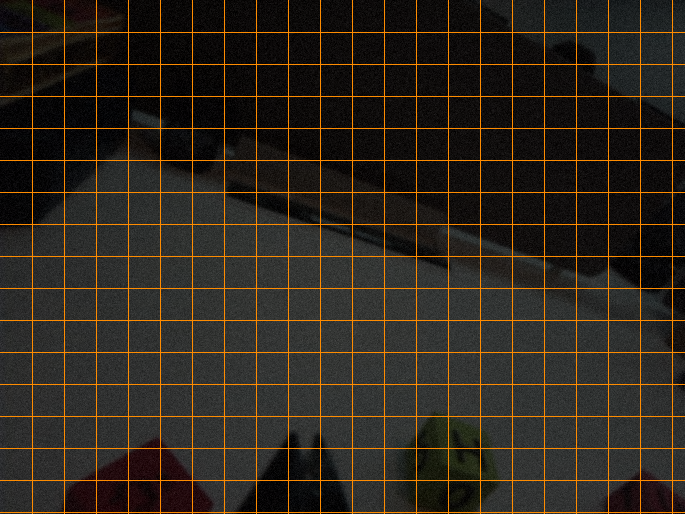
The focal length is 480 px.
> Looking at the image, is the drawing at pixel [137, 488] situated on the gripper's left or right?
Left
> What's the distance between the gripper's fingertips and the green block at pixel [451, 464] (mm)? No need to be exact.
Approximately 297 mm
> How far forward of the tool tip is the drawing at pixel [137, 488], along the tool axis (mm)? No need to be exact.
Approximately 91 mm
